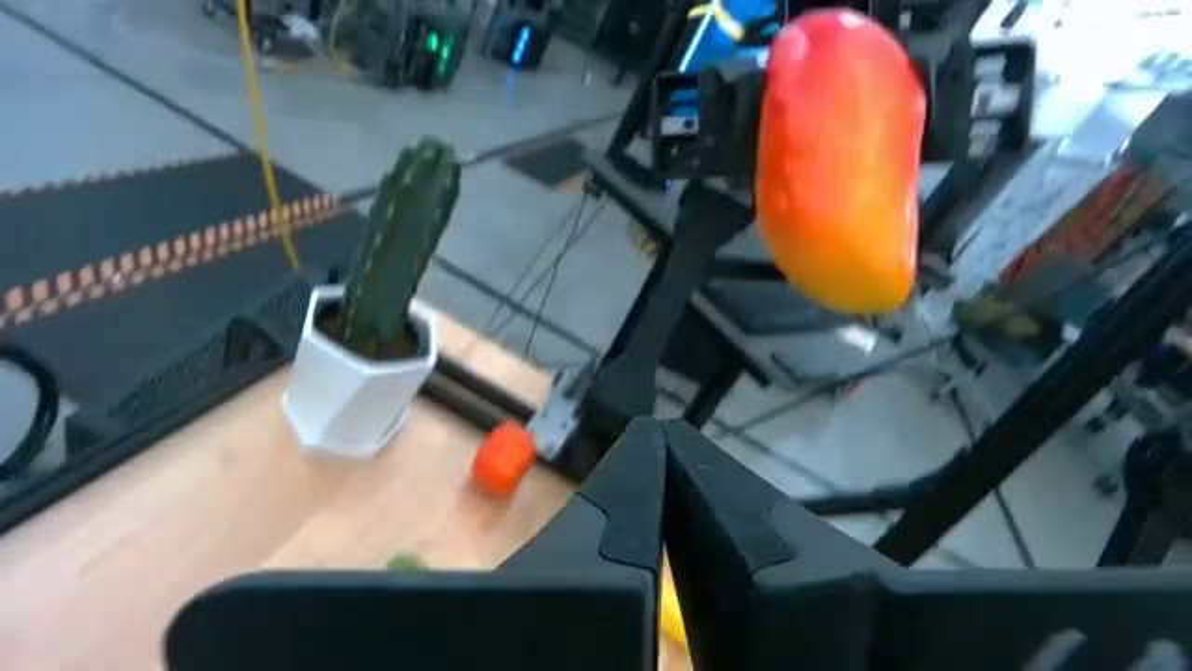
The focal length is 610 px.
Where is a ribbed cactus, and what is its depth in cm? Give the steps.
Location: (419, 187)
Edge pixels: (362, 237), (430, 256)
Size in pixels = √((430 − 362)² + (256 − 237)²) = 71 px
Real size ≈ 6.1 cm
Distance from the camera = focal length × real size / size in pixels = 610 × 6.1 / 71 = 52.4 cm
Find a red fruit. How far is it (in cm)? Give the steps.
Location: (846, 101)
Edge pixels: (759, 155), (919, 165)
Size in pixels = √((919 − 759)² + (165 − 155)²) = 160 px
Real size ≈ 5.8 cm
Distance from the camera = focal length × real size / size in pixels = 610 × 5.8 / 160 = 22.1 cm
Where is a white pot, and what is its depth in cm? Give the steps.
Location: (349, 394)
Edge pixels: (294, 358), (418, 390)
Size in pixels = √((418 − 294)² + (390 − 358)²) = 128 px
Real size ≈ 12.2 cm
Distance from the camera = focal length × real size / size in pixels = 610 × 12.2 / 128 = 58.1 cm
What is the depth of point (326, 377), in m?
0.58
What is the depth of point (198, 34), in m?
3.56
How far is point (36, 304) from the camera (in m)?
1.59
